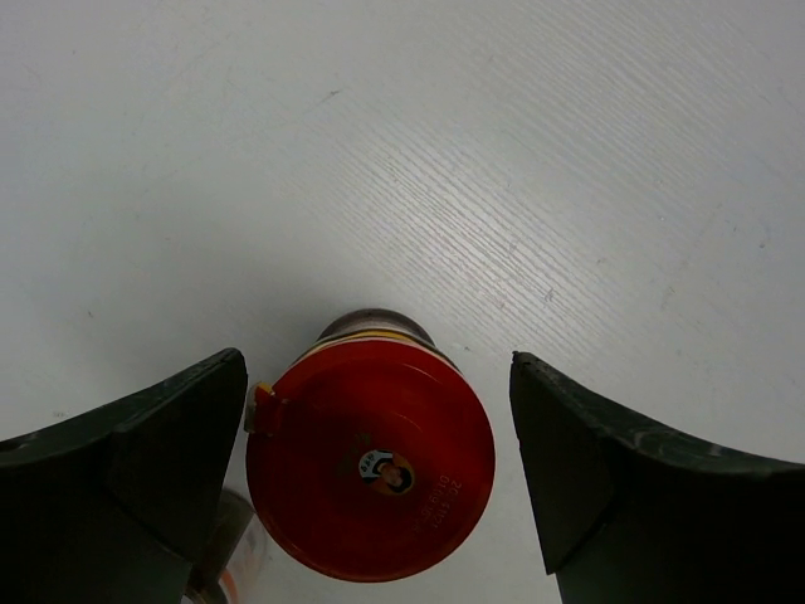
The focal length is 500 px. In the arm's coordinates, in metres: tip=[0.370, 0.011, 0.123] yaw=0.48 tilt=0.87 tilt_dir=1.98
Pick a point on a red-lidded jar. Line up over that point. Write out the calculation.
Red-lidded jar: at (371, 472)
Going straight down, the gripper lands at: (375, 362)
Offset right in the picture ≈ -0.002 m
Offset up in the picture ≈ -0.026 m
Picture right, in the arm's axes = (cos(yaw), sin(yaw)) = (cos(0.48), sin(0.48)) = (0.887, 0.462)
Picture up, in the arm's axes = (-sin(yaw), cos(yaw)) = (-0.462, 0.887)
Move = offset right * picture right + offset up * picture up = -0.002 * (0.887, 0.462) + (-0.026) * (-0.462, 0.887) = (0.010, -0.024) m
Target = tip + move = (0.370, 0.011) + (0.010, -0.024) = (0.380, -0.013) m
Length of the move = sqrt(0.010^2 + (-0.024)^2) = 0.026 m
Already lined up (within 0.02 m)? 0.026 >= 0.02, so no
